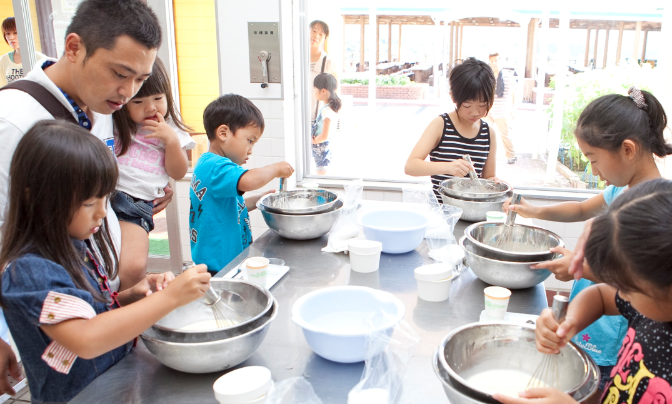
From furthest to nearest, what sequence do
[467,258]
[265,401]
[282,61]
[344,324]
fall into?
[282,61] > [467,258] > [344,324] > [265,401]

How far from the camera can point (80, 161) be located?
1044 millimetres

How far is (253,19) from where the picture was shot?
350cm

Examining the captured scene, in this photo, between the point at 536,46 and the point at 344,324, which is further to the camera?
the point at 536,46

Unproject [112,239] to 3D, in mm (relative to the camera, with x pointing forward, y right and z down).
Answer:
(1424, -658, 110)

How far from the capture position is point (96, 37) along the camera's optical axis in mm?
1273

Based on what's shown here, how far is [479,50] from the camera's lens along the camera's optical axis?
3.91 metres

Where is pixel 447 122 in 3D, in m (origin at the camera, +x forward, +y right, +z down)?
(2.66, 0.61, -0.43)

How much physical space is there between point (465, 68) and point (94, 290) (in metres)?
2.02

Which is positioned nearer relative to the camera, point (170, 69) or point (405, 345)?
point (405, 345)

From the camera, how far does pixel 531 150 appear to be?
3967mm

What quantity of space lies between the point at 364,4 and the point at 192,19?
4.40ft

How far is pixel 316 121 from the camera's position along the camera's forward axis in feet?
13.0

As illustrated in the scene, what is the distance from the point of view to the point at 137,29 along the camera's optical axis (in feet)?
4.25

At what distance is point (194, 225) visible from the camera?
83.5 inches

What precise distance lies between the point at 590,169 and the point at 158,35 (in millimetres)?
3335

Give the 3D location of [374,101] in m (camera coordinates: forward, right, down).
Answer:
(4.07, 0.33, -0.84)

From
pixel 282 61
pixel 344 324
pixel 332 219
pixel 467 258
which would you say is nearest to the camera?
pixel 344 324

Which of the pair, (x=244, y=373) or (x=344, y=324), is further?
(x=344, y=324)

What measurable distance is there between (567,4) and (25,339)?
3850 mm

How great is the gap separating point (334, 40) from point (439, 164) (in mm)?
1952

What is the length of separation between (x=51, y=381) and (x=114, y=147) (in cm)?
95

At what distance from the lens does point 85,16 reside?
1296 mm
